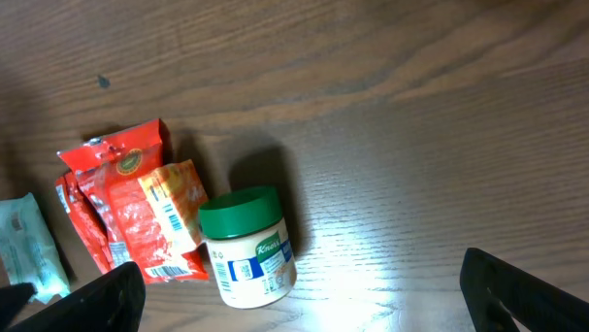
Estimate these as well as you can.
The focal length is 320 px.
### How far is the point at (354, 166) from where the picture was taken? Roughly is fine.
26 cm or so.

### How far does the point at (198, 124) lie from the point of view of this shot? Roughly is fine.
Looks like 29 cm.

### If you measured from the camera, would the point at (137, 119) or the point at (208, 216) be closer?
The point at (208, 216) is closer to the camera.

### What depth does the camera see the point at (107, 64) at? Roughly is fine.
31 cm or so.

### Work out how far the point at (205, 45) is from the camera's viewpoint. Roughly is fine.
Depth: 28 cm.

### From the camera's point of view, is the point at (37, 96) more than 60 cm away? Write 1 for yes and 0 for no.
0

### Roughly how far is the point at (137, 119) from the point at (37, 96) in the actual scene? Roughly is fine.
roughly 13 cm

